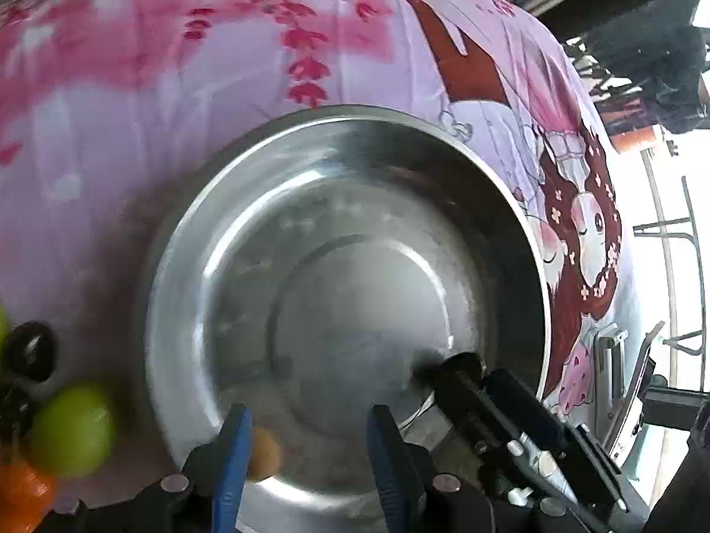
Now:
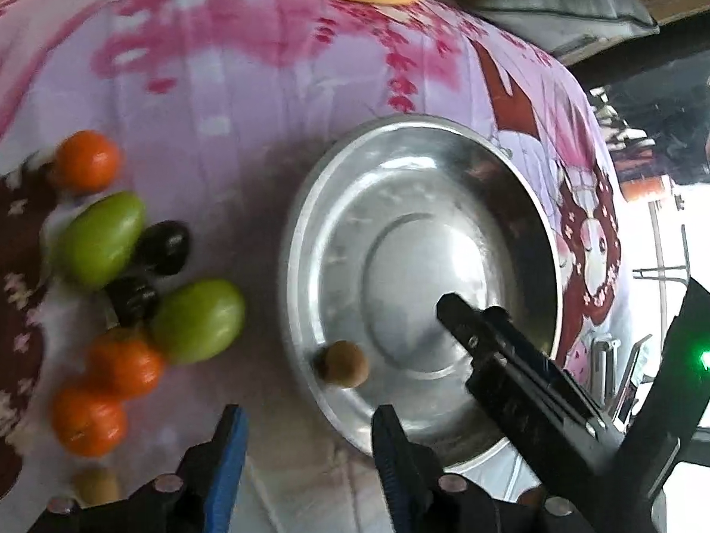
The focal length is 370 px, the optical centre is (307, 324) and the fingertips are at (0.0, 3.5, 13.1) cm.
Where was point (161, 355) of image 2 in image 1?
[45, 471]
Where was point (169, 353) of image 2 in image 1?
[51, 470]
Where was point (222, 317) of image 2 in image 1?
[88, 430]
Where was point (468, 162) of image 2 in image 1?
[403, 155]
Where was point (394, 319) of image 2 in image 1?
[321, 382]
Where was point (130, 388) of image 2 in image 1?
[27, 504]
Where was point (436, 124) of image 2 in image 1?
[350, 115]
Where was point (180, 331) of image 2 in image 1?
[52, 450]
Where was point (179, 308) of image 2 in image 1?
[46, 426]
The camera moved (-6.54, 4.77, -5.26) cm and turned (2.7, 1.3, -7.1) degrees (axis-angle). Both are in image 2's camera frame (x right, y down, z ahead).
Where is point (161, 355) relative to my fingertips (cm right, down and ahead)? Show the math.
In image 1: (45, 471)
Lens distortion: too large to triangulate
Estimated depth ≈ 18.9 cm
Right of the camera ≈ -7.9 cm
Down from the camera ≈ 1.7 cm
From the fingertips = (right, down, depth) − fingertips = (-7.9, 1.7, 18.9) − (0.0, 3.5, 13.1) = (-7.9, -1.8, 5.8) cm
Is that point where the fingertips would close? no
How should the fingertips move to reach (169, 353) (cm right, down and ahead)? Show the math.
In image 1: (51, 470)
Lens distortion: too large to triangulate
Estimated depth ≈ 18.8 cm
Right of the camera ≈ -7.4 cm
Down from the camera ≈ 1.6 cm
From the fingertips = (right, down, depth) − fingertips = (-7.4, 1.6, 18.8) − (0.0, 3.5, 13.1) = (-7.4, -1.9, 5.7) cm
Is that point where the fingertips would close? no
